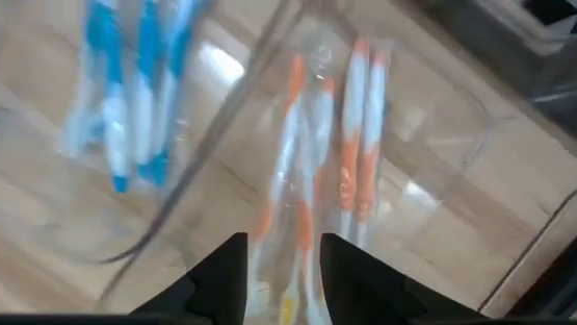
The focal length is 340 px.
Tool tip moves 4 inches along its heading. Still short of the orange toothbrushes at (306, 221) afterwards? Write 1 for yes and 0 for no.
1

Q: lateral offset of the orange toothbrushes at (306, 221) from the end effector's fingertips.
Right by 1.2 inches

